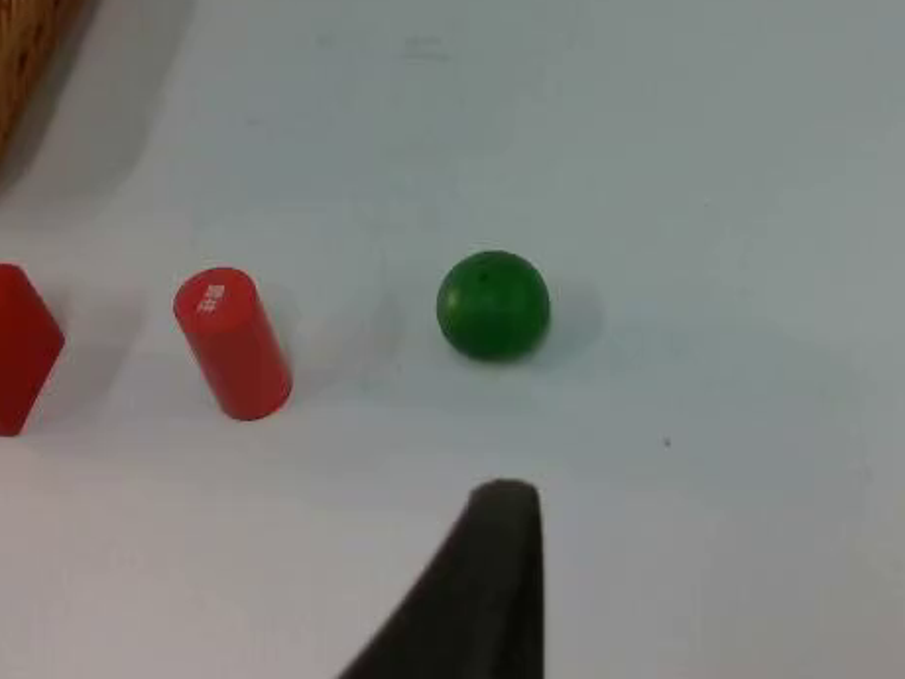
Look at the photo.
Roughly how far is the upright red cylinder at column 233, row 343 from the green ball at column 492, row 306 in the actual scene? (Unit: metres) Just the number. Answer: 0.093
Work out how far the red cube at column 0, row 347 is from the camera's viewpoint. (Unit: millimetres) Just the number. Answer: 446
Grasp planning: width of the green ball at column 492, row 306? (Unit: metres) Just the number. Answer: 0.043
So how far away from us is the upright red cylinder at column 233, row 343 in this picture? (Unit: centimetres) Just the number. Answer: 42.4
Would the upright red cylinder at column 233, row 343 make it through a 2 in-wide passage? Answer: yes
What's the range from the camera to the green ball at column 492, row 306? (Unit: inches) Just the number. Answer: 17.5
